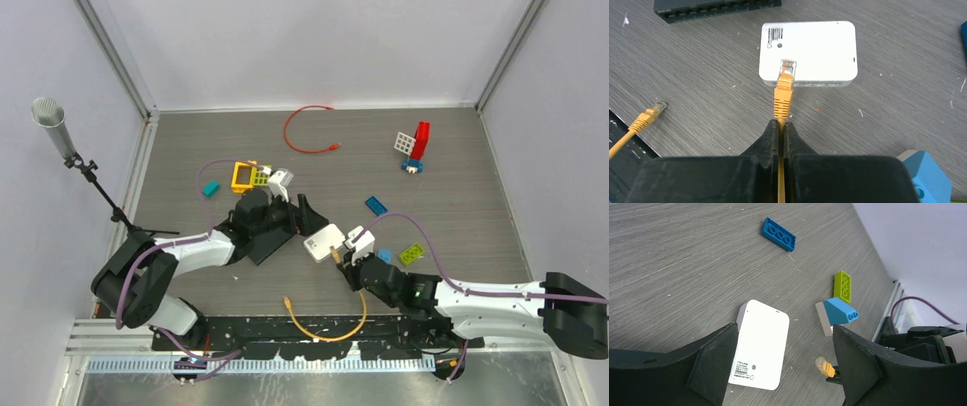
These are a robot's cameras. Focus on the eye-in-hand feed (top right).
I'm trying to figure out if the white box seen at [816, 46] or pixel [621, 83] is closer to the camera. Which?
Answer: the white box seen at [816, 46]
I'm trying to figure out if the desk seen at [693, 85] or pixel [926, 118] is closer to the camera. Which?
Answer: pixel [926, 118]
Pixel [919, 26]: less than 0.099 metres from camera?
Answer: no
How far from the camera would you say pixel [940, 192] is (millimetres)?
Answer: 132 millimetres
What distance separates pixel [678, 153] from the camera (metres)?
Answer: 0.207 metres
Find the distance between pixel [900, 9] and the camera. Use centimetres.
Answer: 22.1 centimetres
